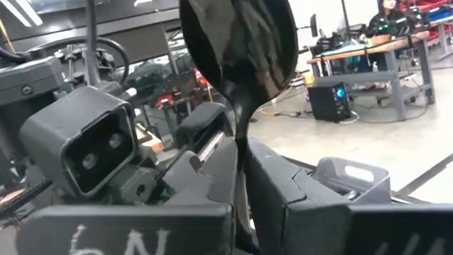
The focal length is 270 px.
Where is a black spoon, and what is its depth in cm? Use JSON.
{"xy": [238, 27], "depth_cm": 11.0}
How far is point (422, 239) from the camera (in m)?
0.036
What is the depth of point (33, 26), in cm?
343.0
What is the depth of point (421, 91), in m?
2.940
